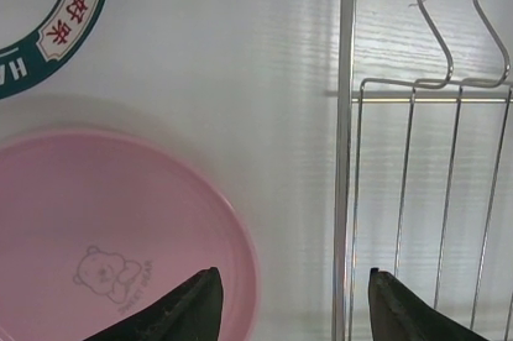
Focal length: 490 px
Left or right: where is the matte pink plate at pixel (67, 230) relative to the jaws?
Answer:
Left.
depth of the matte pink plate
Report lengths in centimetres.
Answer:
30 centimeters.
